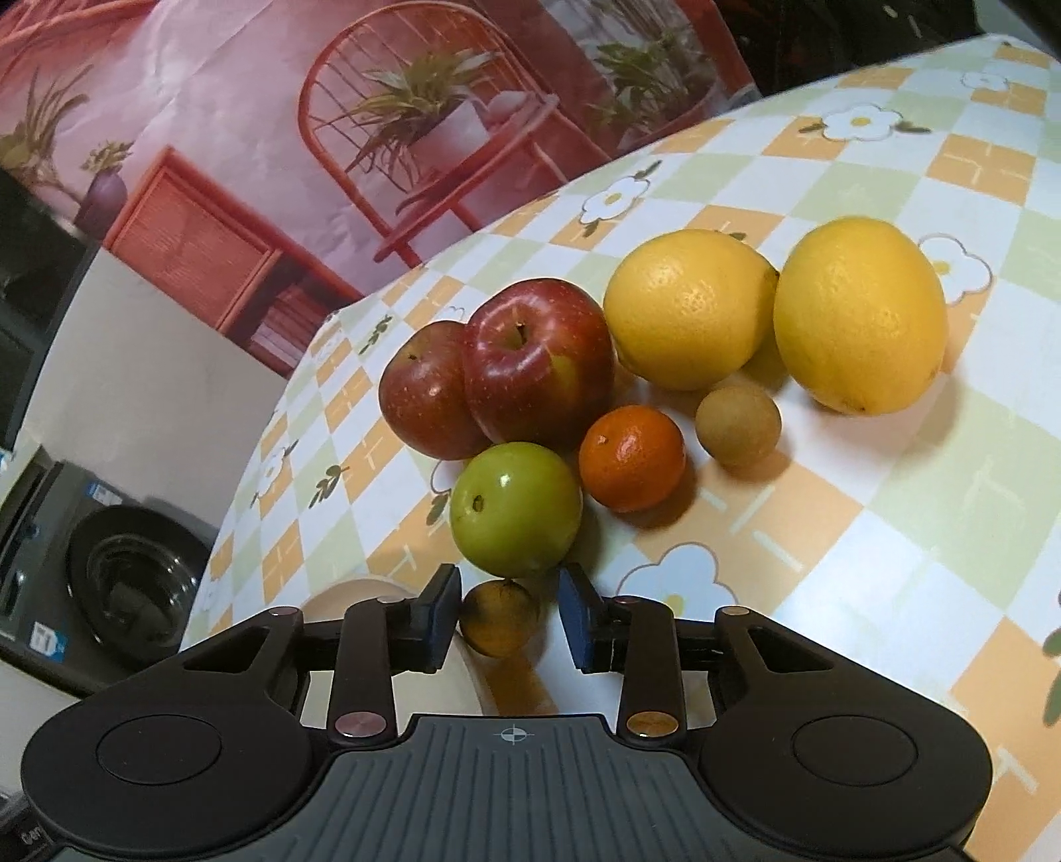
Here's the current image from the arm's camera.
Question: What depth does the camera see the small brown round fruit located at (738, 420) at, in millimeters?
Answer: 133 mm.

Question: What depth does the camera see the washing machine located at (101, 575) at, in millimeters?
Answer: 833 mm.

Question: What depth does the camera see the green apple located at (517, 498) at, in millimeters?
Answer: 153 mm.

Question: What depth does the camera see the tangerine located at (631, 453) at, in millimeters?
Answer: 148 mm.

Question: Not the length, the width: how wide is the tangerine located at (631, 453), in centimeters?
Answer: 3.4 cm.

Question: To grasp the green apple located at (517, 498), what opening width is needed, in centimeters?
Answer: 4.4 cm.

